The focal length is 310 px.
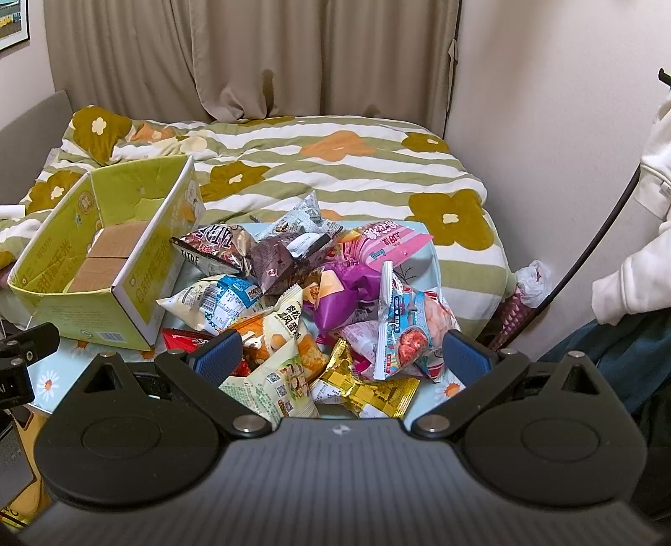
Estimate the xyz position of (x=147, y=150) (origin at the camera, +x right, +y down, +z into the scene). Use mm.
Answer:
(-755, -429, 1005)

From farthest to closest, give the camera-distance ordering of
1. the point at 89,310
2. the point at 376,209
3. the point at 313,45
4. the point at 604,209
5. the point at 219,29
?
the point at 313,45
the point at 219,29
the point at 376,209
the point at 604,209
the point at 89,310

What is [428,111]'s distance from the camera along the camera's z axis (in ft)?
4.612

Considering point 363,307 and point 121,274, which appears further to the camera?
point 363,307

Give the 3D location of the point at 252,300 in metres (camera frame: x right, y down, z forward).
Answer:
(-0.102, 0.047, 0.355)

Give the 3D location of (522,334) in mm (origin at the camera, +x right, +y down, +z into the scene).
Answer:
(613, 251, 902)

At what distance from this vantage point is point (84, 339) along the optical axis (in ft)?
1.026

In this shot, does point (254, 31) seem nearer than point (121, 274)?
No

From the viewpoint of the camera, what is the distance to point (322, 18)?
108.4cm

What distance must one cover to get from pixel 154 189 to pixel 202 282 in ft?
0.857

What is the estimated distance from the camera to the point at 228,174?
0.960 meters

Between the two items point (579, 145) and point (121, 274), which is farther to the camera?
point (579, 145)

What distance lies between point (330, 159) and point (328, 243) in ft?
2.342

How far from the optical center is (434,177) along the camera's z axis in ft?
3.182

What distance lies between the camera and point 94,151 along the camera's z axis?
3.057 feet

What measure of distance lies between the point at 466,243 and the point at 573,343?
43.2 centimetres

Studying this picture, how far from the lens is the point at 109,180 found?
0.453 m

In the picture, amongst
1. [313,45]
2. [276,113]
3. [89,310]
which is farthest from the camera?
[276,113]

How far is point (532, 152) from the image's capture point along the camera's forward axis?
0.802m

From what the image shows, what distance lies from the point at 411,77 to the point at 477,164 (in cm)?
53.8

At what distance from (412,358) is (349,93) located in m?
1.400

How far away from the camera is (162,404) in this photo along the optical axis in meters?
0.056

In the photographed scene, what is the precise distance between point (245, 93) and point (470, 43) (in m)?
1.037
